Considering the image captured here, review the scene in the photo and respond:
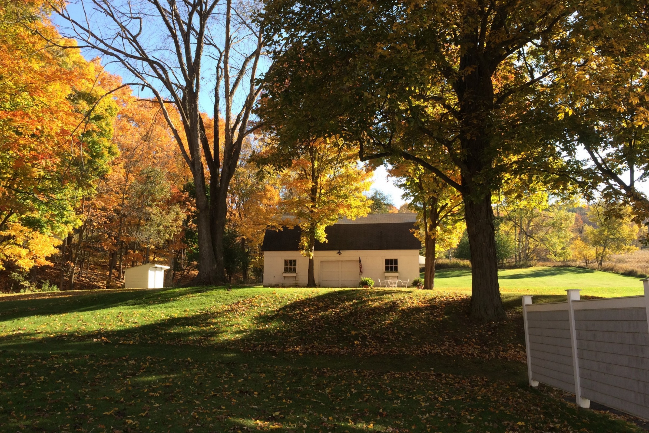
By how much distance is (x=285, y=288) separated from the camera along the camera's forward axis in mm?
18484

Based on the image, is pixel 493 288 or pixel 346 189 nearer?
pixel 493 288

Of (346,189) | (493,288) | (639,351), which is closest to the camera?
(639,351)

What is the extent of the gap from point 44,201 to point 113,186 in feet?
31.6

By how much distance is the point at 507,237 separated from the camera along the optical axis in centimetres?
5184

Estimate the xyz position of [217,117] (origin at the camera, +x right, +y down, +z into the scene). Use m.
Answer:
(-4.59, -4.23, 18.28)

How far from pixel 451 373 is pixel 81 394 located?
735cm

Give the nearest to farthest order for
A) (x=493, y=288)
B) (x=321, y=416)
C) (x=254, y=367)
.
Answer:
1. (x=321, y=416)
2. (x=254, y=367)
3. (x=493, y=288)

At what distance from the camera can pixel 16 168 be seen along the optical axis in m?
17.7

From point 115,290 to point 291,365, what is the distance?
14.0 meters

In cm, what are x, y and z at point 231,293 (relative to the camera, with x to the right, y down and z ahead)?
(-346, 288, 1594)

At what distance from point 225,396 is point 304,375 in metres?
2.28

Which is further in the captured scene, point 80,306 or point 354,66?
point 80,306

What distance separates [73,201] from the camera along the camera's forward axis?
1834cm

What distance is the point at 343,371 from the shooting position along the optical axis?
9383mm

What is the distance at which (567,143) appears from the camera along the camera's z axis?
10125 millimetres

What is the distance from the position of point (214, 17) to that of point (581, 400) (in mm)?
16782

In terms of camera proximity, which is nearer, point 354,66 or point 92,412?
point 92,412

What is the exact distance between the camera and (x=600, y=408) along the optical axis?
646 centimetres

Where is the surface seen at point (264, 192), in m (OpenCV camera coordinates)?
(-4.61, -1.87, 32.91)

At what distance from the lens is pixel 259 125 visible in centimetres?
1512

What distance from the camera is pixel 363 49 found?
9242mm

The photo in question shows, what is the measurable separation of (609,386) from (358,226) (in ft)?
83.5
